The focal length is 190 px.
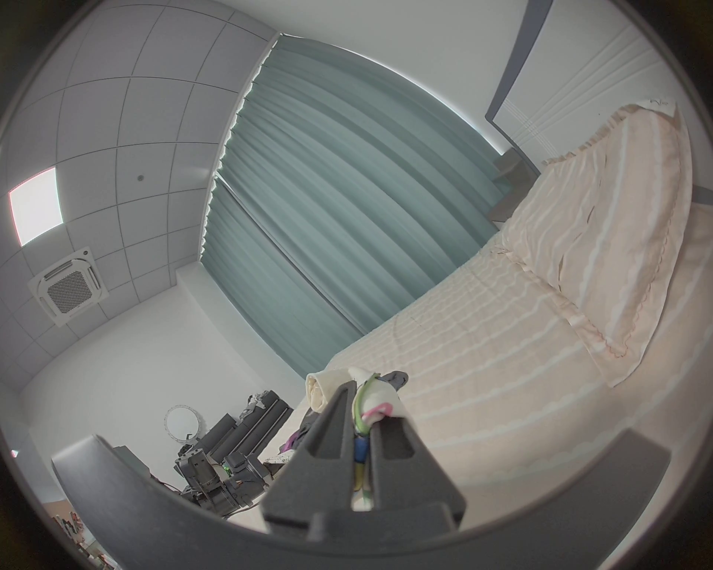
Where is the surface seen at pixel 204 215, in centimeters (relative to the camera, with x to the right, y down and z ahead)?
(-214.2, -97.9, 214.4)

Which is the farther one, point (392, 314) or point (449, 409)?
point (392, 314)

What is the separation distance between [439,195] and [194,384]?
3481 millimetres

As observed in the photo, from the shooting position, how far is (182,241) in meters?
2.119

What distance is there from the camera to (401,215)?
4.179 ft

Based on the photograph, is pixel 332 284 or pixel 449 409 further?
pixel 332 284

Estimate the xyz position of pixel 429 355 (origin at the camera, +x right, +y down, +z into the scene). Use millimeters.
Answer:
(227, 221, 564)

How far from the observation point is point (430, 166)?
107.6cm

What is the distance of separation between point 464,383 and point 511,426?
0.534 ft

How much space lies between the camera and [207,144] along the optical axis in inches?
56.11

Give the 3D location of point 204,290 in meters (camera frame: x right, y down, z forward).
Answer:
(-2.387, 0.078, 2.497)

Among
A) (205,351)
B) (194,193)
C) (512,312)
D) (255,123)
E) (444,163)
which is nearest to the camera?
(512,312)

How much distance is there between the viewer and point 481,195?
1033mm

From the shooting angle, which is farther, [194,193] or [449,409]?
[194,193]

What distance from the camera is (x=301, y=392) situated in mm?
2532

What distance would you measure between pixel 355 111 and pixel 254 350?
2.991 metres

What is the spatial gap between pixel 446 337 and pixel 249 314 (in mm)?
2748

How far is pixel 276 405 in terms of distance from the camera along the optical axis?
222.7 cm

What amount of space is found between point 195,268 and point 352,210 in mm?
2893

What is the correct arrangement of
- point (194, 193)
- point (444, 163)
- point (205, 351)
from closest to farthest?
point (444, 163) → point (194, 193) → point (205, 351)

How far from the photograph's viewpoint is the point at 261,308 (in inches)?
94.27

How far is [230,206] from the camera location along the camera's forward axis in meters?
1.893

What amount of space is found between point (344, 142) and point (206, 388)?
326.9 cm
